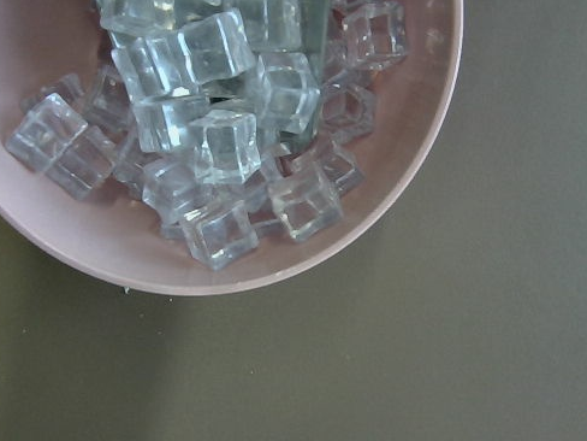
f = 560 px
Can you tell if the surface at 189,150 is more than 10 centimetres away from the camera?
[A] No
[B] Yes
[B]
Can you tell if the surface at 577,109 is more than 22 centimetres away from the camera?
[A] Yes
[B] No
[A]
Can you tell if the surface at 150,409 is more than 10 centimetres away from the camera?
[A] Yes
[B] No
[A]
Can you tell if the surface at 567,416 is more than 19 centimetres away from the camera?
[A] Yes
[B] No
[A]
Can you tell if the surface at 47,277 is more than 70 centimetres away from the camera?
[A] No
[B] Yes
[A]
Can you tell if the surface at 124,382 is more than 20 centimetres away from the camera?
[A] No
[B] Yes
[B]
